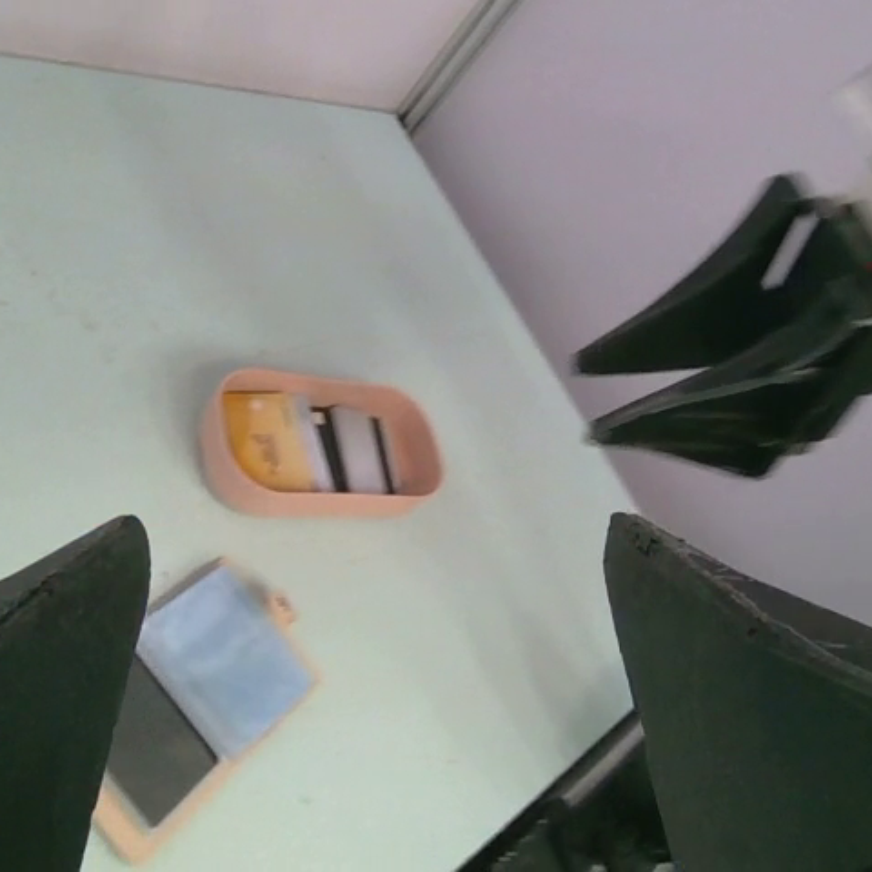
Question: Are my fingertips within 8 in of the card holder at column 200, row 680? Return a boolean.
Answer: False

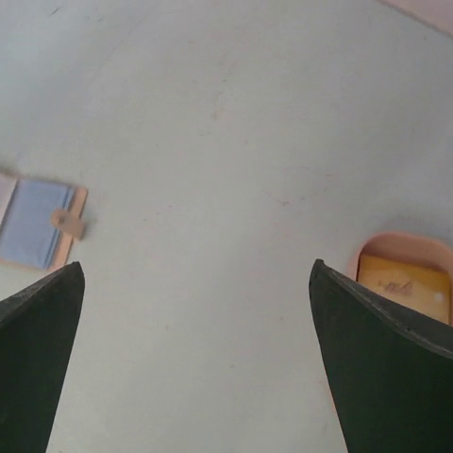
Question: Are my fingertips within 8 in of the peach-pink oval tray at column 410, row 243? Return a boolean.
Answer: False

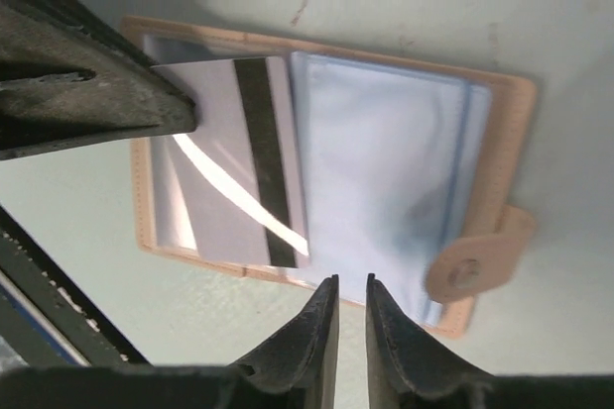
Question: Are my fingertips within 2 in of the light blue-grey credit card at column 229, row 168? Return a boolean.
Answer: False

